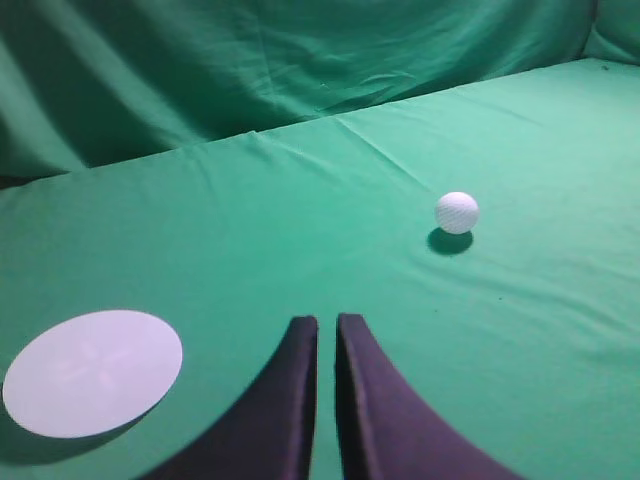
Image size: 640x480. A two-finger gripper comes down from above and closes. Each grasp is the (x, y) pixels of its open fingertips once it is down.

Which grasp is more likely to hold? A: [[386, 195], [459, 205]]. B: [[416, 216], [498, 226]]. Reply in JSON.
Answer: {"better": "B", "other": "misses"}

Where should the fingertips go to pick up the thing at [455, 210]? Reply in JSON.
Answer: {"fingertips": [[422, 220], [487, 235]]}

